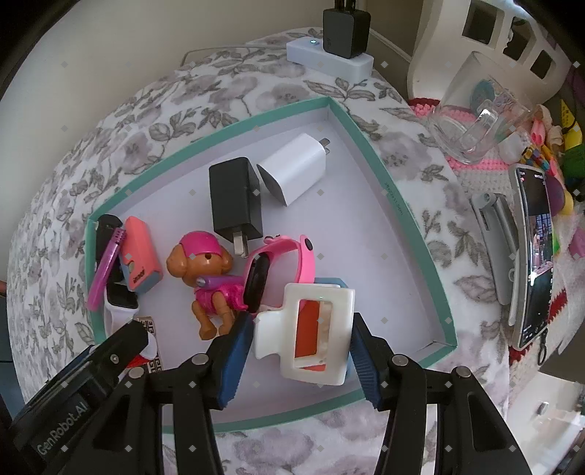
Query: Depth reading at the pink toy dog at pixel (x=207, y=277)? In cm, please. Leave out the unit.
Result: 13.5
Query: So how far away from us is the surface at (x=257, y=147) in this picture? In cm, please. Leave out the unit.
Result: 19.3
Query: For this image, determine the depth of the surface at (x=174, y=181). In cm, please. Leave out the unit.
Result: 19.6
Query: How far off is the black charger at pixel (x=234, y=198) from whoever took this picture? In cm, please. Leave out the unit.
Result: 14.0
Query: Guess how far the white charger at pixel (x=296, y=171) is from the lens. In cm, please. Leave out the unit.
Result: 14.1
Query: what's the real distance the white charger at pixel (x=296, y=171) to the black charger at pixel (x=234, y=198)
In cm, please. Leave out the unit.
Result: 4.5
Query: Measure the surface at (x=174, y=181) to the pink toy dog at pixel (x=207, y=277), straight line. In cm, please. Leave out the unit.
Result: 12.9
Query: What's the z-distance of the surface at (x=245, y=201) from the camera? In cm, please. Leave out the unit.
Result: 13.9
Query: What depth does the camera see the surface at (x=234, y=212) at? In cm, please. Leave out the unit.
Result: 13.8
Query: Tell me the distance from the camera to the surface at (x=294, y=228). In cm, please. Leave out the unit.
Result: 17.2
